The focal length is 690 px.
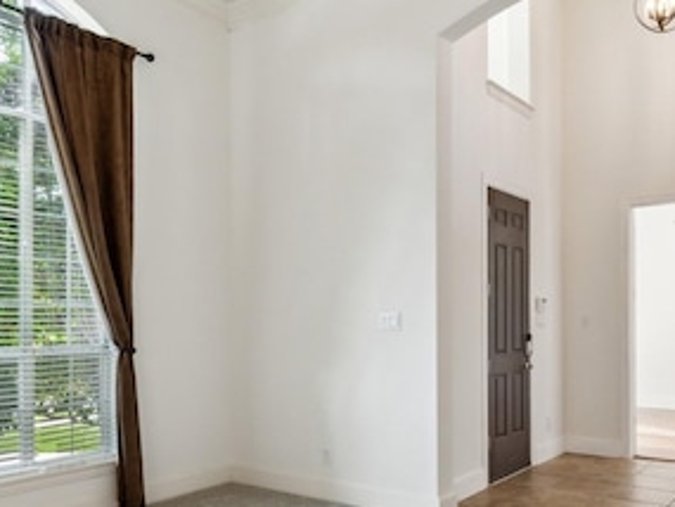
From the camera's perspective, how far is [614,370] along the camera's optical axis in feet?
20.4

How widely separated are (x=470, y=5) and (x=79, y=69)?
2.37 m

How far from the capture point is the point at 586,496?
4729 millimetres

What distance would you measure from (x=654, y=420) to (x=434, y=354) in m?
5.73

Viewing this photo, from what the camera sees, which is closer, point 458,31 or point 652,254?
point 458,31

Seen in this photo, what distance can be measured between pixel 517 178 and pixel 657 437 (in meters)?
3.47

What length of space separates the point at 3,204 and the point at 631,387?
5.28m

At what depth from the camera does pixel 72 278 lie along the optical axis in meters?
4.22

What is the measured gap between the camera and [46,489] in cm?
395

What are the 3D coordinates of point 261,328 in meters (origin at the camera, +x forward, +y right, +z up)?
(5.06, -0.56, -0.57)

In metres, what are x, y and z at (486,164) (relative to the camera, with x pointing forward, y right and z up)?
(5.41, 1.17, 0.67)

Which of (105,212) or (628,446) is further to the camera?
(628,446)

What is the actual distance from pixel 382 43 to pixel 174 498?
3.33m

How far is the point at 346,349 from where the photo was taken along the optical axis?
15.1 ft

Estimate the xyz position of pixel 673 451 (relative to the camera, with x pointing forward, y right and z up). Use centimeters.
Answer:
(632, 321, -189)

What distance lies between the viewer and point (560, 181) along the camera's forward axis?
6.70 m

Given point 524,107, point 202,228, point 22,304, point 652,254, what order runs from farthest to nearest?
point 652,254 → point 524,107 → point 202,228 → point 22,304

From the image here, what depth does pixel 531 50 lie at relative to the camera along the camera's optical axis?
6241 mm

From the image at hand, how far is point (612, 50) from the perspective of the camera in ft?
21.6

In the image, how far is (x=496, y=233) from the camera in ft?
18.1

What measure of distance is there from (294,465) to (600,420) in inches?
124

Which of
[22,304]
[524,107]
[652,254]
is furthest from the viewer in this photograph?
[652,254]

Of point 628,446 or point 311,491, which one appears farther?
point 628,446
